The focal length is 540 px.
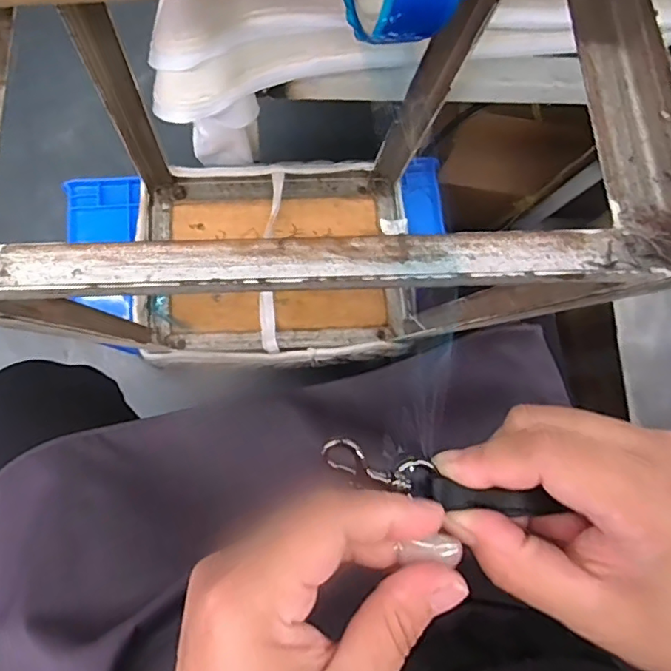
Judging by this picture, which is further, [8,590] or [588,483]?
[8,590]

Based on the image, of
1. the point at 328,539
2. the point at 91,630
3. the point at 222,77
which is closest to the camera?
the point at 328,539

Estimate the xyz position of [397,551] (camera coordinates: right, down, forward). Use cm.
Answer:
(2.0, 7.5, 21.5)

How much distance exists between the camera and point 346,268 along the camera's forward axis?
224 millimetres

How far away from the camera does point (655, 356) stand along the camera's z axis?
66.7 cm

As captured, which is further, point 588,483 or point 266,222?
point 266,222

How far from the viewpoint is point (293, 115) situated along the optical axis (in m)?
1.00

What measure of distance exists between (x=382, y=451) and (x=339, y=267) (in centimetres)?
31.4

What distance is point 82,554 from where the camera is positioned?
40.2cm

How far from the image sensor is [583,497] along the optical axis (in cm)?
20.0

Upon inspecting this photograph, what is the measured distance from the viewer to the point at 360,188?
715 mm

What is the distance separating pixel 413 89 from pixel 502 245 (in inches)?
13.85

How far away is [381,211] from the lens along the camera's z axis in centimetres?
71.7

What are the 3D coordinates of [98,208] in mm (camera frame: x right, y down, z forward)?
(-322, -174, 678)

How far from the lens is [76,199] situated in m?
0.67

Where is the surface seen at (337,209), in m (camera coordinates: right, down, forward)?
(0.000, -0.172, 0.704)

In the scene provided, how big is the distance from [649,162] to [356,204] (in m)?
0.48

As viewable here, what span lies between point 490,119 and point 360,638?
829 millimetres

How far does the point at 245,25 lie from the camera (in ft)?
1.31

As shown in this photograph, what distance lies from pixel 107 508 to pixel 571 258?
37.9 centimetres

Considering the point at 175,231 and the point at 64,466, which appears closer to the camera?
the point at 64,466

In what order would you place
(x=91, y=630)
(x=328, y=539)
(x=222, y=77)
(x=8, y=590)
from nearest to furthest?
(x=328, y=539)
(x=91, y=630)
(x=8, y=590)
(x=222, y=77)
